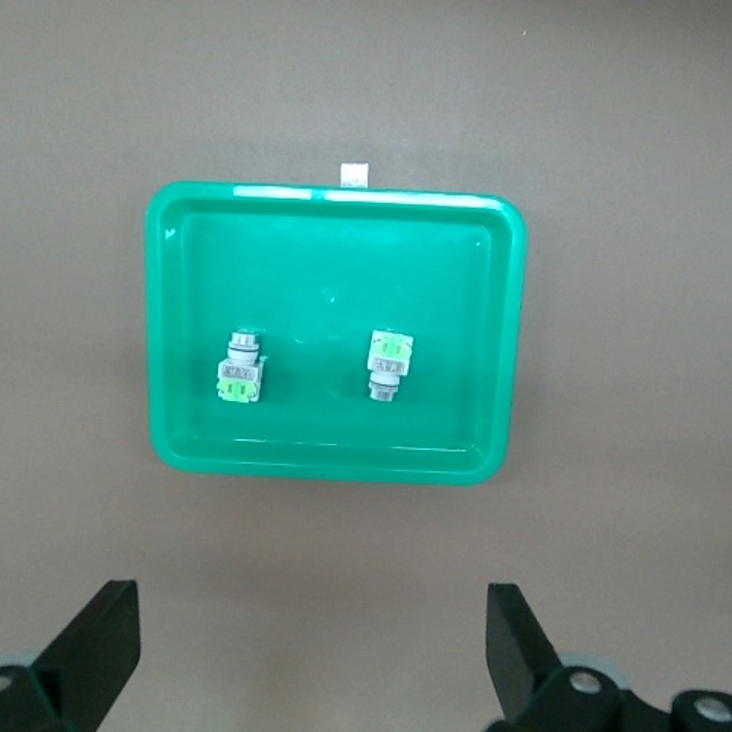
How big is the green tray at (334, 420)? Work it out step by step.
Real size ≈ 33.3 cm
Edge pixels: (147, 324), (518, 340)
Size in pixels = √((518 - 147)² + (340 - 324)²) = 371 px
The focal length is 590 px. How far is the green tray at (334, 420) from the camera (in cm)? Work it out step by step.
Depth = focal length · real size / size in pixels = 590 · 33.3 / 371 = 53.0 cm
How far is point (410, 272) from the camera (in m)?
0.548
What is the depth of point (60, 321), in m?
0.562
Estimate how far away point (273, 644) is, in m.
0.630
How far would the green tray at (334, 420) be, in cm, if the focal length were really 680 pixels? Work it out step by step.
Depth = focal length · real size / size in pixels = 680 · 33.3 / 371 = 61.0 cm
